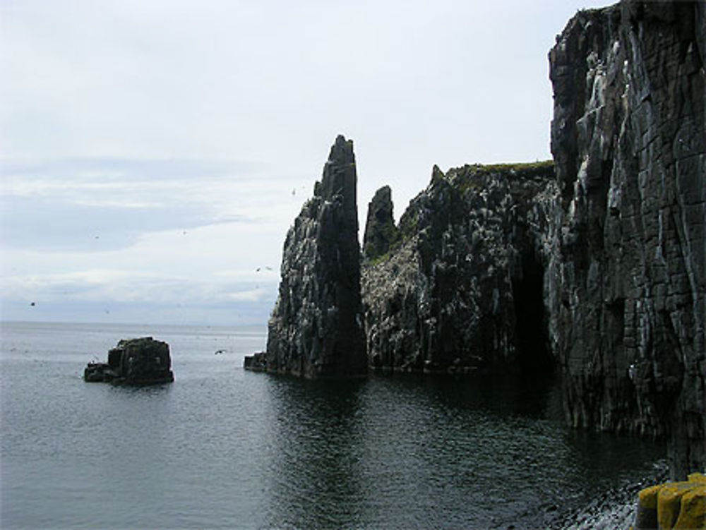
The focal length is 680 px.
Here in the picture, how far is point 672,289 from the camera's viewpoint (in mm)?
37750

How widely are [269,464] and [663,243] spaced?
37.6 meters

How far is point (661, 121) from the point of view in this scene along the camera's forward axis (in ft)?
119

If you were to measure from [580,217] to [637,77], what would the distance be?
78.8ft

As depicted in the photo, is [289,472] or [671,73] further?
[289,472]

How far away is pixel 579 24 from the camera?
70438 mm

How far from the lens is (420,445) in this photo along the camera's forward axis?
63.8m

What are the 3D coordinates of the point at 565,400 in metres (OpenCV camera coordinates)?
(21.63, 13.77, 68.94)

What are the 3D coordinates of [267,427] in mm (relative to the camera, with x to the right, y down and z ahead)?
(-9783, 18519, 77375)

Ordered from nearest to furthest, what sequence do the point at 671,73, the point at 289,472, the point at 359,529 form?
the point at 671,73, the point at 359,529, the point at 289,472

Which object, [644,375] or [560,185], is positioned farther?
[560,185]

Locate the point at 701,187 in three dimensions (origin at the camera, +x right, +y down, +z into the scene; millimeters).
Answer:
(17444, -3888, 33969)

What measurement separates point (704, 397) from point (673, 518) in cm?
2257

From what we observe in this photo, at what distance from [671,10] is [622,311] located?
30799 millimetres

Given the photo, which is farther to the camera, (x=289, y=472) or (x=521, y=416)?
(x=521, y=416)

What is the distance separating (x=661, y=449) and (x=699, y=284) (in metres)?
25.7

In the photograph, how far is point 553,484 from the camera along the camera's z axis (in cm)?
4906

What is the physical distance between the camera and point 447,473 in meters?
53.6

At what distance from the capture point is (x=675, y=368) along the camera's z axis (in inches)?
1569

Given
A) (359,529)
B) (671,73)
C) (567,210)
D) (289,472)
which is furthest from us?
(567,210)

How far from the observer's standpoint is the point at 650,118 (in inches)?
1490

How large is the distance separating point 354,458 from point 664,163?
119 feet

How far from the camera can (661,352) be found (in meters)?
40.8
